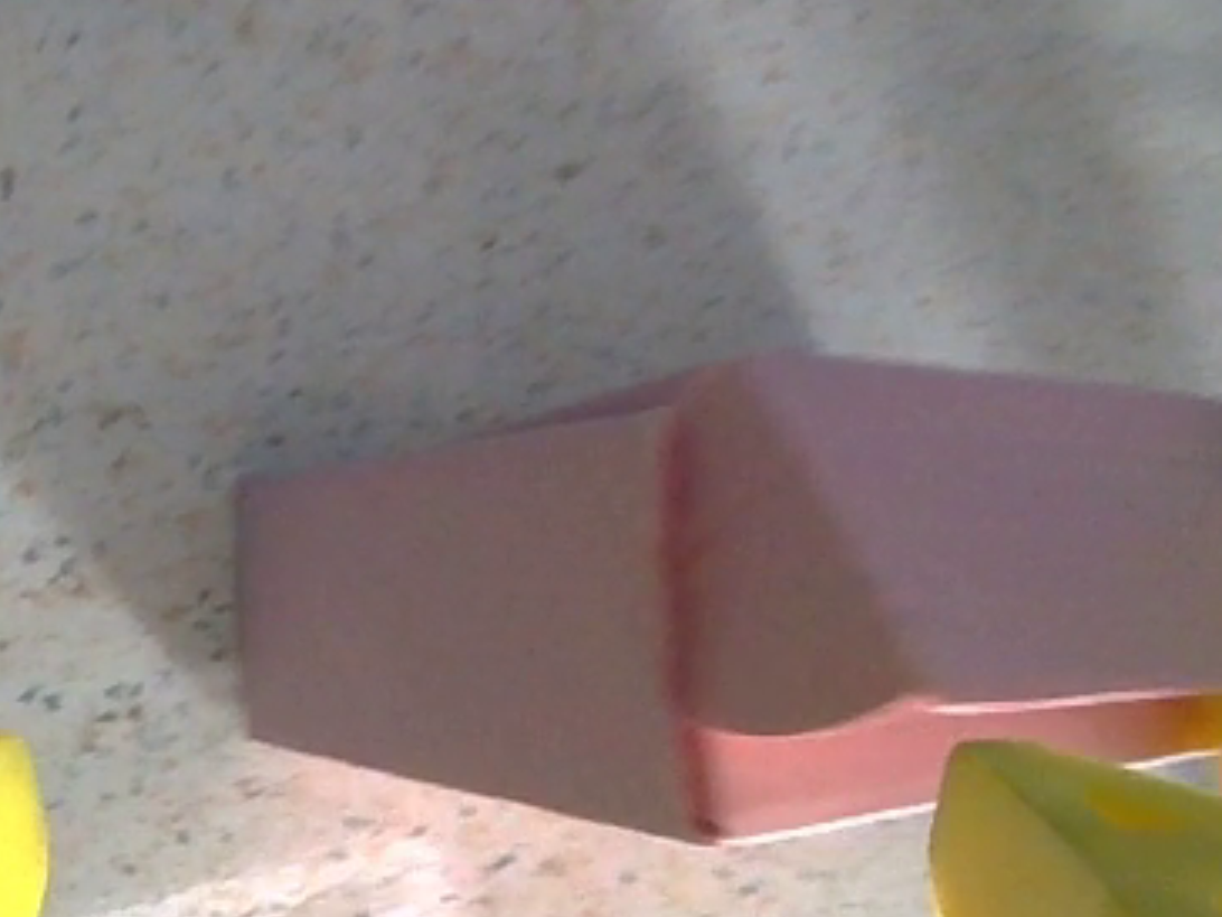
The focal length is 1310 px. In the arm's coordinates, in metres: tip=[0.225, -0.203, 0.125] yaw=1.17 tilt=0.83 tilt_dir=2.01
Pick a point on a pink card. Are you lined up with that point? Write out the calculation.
Pink card: at (716, 602)
Going straight down, the gripper lands at: (16, 630)
Offset right in the picture ≈ 0.035 m
Offset up in the picture ≈ 0.012 m
Picture right, in the arm's axes = (cos(yaw), sin(yaw)) = (cos(1.17), sin(1.17)) = (0.390, 0.921)
Picture up, in the arm's axes = (-sin(yaw), cos(yaw)) = (-0.921, 0.390)
Move = offset right · picture right + offset up · picture up = 0.035 · (0.390, 0.921) + 0.012 · (-0.921, 0.390) = (0.003, 0.037) m
New position = tip + move = (0.225, -0.203) + (0.003, 0.037) = (0.228, -0.166) m
Length of the move = √(0.003² + 0.037²) = 0.037 m
Lined up (within 0.02 m)? 0.037 ≥ 0.02, so no
